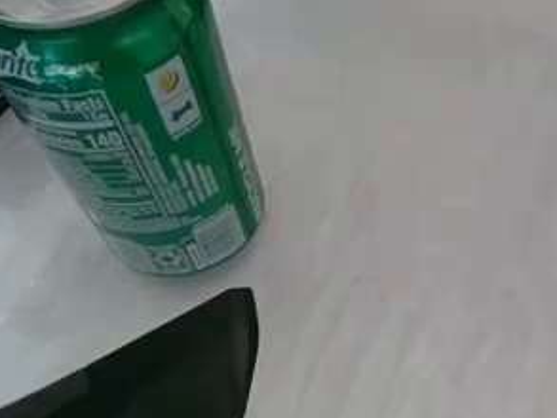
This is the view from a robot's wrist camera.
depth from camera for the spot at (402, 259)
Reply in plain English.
Somewhere near 9.8 in.
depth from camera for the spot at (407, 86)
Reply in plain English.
Somewhere near 12.2 in.
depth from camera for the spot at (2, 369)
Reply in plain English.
Somewhere near 10.0 in.
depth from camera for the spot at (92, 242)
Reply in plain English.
Somewhere near 11.1 in.
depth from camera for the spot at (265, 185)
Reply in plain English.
Somewhere near 11.3 in.
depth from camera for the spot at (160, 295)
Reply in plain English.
Somewhere near 10.3 in.
